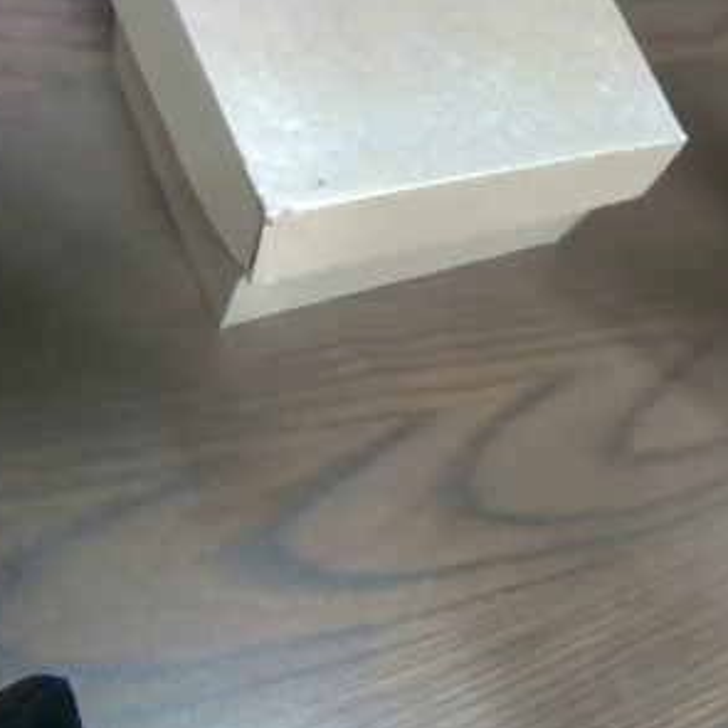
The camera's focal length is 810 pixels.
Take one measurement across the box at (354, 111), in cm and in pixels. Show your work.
Actual size ~ 21.3 cm
Edges: (154, 164), (632, 40)
Size in pixels = sqrt((632 - 154)**2 + (164 - 40)**2) = 494 px
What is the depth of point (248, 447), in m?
0.341
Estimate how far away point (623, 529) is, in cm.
40.8
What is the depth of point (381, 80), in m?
0.288
